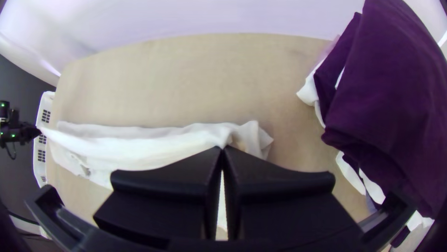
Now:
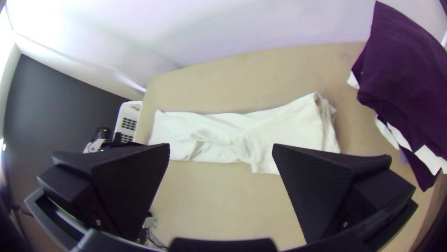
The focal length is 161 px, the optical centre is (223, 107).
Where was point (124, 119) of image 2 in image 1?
[44, 111]
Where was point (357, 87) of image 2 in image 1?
[314, 105]
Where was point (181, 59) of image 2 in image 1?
[93, 44]
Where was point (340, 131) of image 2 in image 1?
hidden
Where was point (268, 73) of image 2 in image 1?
[174, 68]
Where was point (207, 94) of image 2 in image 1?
[101, 92]
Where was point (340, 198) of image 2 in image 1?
on the gripper
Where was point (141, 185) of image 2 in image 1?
on the gripper
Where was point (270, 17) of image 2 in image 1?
out of view
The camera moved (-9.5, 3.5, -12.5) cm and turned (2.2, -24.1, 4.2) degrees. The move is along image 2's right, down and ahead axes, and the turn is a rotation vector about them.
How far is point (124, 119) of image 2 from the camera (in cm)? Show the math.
Same point in image 1: (44, 111)
Lens distortion: too large to triangulate
Depth by eye ~ 106.0 cm
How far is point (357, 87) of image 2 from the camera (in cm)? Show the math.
Same point in image 1: (314, 105)
Lens distortion: too large to triangulate
Depth by eye ~ 25.5 cm
